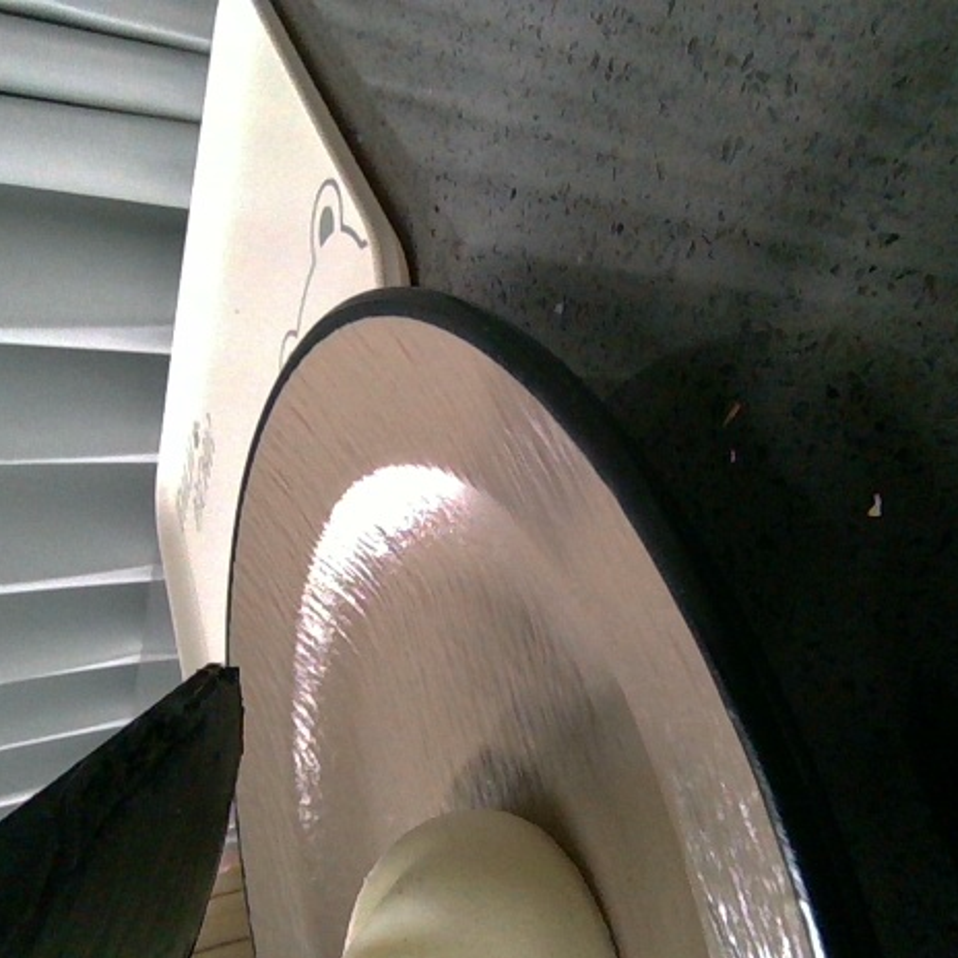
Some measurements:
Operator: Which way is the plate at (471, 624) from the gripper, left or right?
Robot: left
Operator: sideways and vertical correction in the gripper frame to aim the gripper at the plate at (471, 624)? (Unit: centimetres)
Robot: left 1.1 / down 3.5
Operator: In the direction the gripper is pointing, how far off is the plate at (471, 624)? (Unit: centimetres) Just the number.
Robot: 5.7
